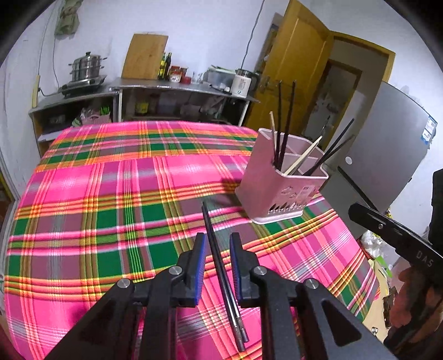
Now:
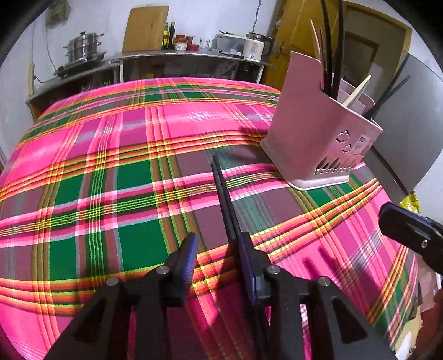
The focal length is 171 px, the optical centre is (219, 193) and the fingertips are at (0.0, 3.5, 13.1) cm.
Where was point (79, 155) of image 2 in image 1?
[109, 193]
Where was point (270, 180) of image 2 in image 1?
[238, 218]
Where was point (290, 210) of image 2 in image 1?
[250, 237]
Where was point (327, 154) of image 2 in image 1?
[276, 202]
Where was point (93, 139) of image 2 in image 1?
[118, 181]
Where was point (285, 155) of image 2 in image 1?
[250, 201]
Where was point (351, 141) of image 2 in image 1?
[296, 191]
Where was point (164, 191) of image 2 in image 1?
[174, 224]
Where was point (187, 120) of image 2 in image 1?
[184, 172]
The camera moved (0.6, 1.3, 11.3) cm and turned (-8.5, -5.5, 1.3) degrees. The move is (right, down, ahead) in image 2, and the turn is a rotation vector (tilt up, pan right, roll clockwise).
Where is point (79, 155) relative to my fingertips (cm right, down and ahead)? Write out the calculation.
Match in image 1: (109, 193)
Lens distortion: too large to triangulate
Depth ≈ 15.6 cm
Right of the camera ≈ -17.6 cm
Down from the camera ≈ -4.8 cm
Offset = (right, down, depth) - fingertips = (-17.6, -4.8, 15.6) - (0.0, 3.5, 13.1) = (-17.6, -8.3, 2.5) cm
Would closing now pinch that exact spot? no
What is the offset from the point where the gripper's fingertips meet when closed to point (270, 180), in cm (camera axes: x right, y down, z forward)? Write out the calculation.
Match in image 1: (238, 218)
Lens distortion: too large to triangulate
Depth ≈ 18.3 cm
Right of the camera ≈ 5.6 cm
Down from the camera ≈ -1.5 cm
Offset = (right, down, depth) - fingertips = (5.6, -1.5, 18.3) - (0.0, 3.5, 13.1) = (5.6, -5.0, 5.2) cm
Would closing now pinch that exact spot? no
